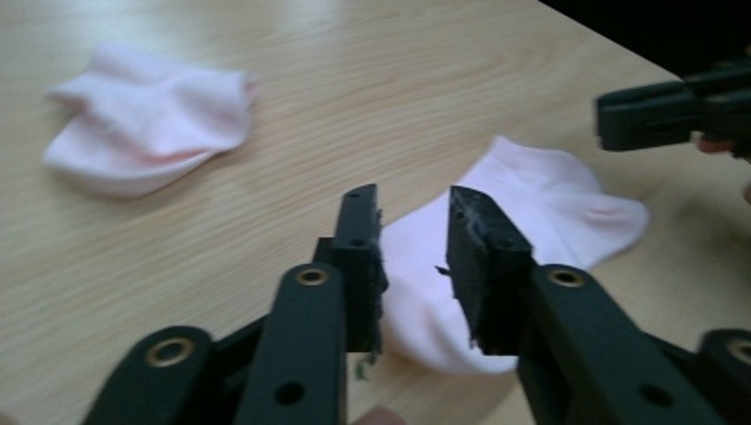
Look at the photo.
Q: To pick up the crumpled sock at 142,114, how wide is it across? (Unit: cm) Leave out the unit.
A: 8.1
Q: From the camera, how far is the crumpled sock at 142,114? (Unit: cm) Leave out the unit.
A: 17.9
